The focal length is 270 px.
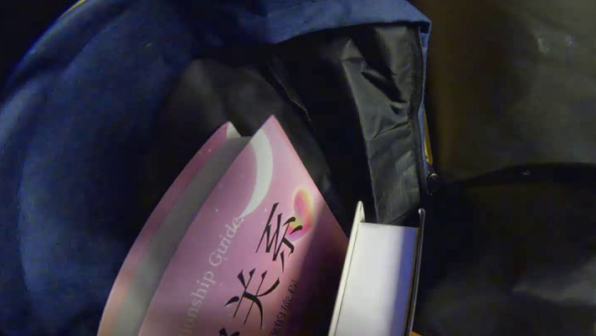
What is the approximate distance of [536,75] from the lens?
0.174 metres

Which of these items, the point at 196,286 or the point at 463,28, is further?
the point at 463,28

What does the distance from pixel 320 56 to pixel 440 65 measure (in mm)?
205

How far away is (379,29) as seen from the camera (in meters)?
0.106

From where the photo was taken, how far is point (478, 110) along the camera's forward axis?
24.3 centimetres

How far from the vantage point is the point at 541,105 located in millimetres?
184

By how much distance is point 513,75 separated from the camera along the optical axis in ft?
0.639

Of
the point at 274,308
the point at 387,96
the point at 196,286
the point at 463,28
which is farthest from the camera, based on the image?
the point at 463,28

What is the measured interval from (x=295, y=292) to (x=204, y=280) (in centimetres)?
5.8

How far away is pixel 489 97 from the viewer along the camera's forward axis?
0.227 m

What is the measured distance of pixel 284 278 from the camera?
0.112m

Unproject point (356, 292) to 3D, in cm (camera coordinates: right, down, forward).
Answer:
(2.2, 5.8, 9.7)

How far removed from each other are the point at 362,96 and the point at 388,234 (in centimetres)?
7.9

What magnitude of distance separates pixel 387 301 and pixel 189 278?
76 millimetres

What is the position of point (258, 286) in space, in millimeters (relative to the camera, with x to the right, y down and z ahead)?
(-18, 52, 98)

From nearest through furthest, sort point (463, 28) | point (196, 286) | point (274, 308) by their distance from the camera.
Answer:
1. point (196, 286)
2. point (274, 308)
3. point (463, 28)

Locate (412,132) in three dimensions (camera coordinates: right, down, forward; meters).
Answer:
(0.074, -0.029, 0.166)

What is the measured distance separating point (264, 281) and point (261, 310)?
0.014 meters

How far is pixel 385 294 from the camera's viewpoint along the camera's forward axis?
93 mm

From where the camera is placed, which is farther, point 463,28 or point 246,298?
point 463,28

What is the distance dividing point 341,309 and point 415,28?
157mm

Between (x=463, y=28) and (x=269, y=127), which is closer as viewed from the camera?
(x=269, y=127)

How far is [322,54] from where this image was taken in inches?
4.53
